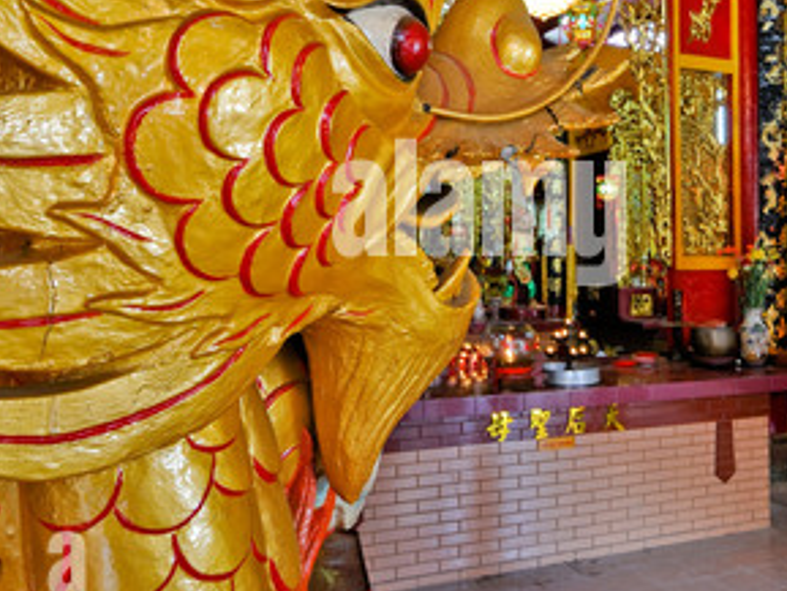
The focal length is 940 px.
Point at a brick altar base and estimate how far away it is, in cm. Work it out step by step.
Pixel: (562, 499)
Edges: (360, 532), (763, 467)
Size in pixels = sqrt((763 - 360)^2 + (532 - 467)^2) = 408 px
Real size: about 184.1 cm
Depth = focal length * real size / size in pixels = 940 * 184.1 / 408 = 424.2 cm
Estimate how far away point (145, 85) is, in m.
1.399
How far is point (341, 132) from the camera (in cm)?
146.7
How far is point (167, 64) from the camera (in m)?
1.401
